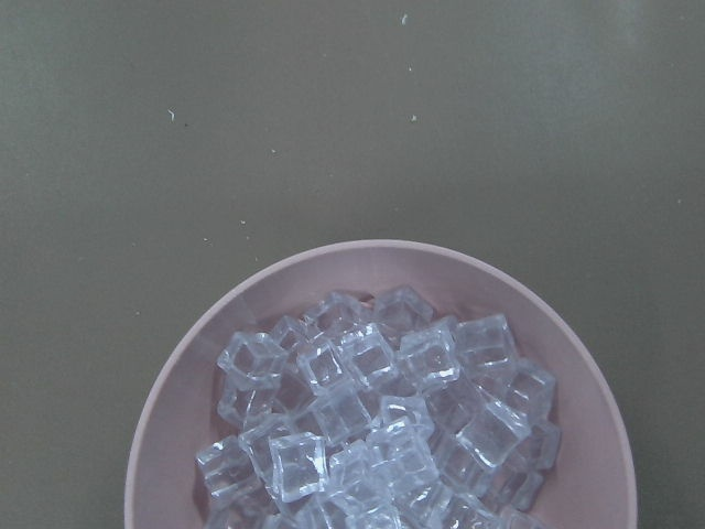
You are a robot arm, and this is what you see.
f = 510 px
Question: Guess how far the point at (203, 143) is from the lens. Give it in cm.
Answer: about 32.4 cm

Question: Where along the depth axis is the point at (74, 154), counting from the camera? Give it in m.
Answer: about 0.321 m

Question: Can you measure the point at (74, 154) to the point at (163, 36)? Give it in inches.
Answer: about 3.8 in

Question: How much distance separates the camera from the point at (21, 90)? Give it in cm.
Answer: about 32.7 cm

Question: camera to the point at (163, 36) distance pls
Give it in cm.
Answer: about 33.6 cm

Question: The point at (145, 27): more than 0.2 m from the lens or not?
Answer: yes

